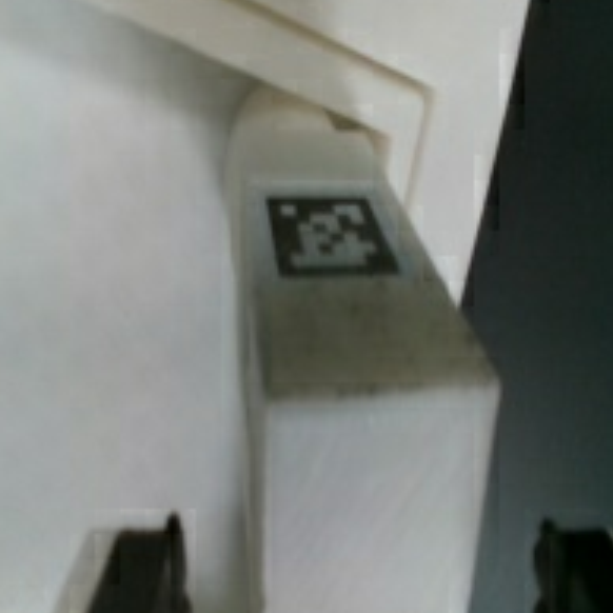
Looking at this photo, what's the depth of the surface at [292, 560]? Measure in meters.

0.064 meters, roughly.

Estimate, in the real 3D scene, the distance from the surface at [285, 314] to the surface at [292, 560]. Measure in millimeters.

Close to 19 millimeters.

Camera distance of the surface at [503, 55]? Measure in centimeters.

About 11.7 centimeters.

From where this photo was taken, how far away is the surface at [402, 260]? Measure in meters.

Depth: 0.080 meters.

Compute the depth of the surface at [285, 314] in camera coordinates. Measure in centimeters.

Approximately 7.0 centimeters.

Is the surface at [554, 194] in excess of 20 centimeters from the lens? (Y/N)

N.

